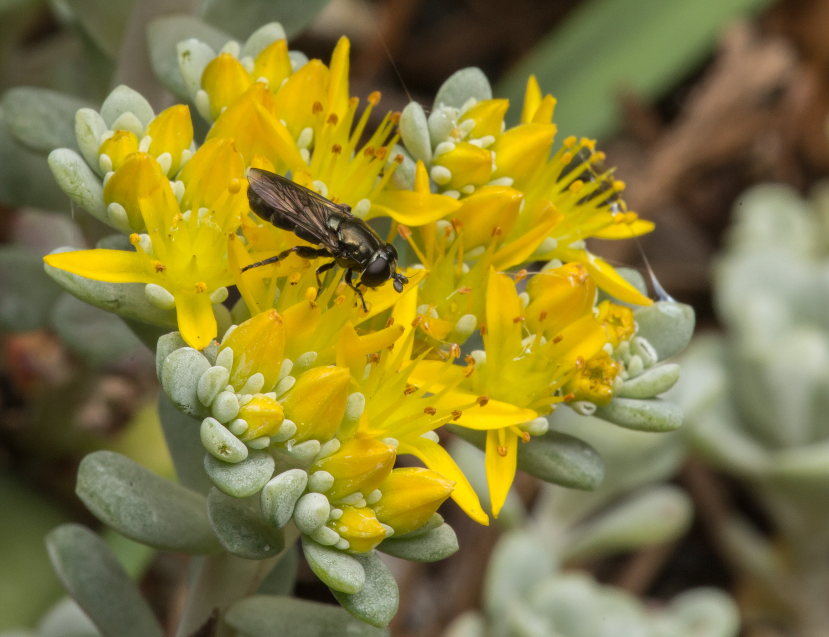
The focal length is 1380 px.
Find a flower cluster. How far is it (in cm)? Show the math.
Location: (379, 352)
Endpoints: (55, 153), (672, 427)
Apparent size = √((672 − 55)² + (427 − 153)²) = 675 px
Actual size ≈ 2.8 cm
Depth = focal length × actual size ÷ apparent size = 1380 × 2.8 ÷ 675 = 5.7 cm
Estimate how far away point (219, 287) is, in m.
0.057
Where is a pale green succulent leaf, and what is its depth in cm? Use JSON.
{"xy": [145, 504], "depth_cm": 5.6}
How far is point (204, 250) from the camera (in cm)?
5.7
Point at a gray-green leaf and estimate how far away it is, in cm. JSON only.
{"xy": [551, 457], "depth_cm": 5.9}
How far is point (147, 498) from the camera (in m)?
0.056
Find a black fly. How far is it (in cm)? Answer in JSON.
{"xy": [323, 231], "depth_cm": 5.9}
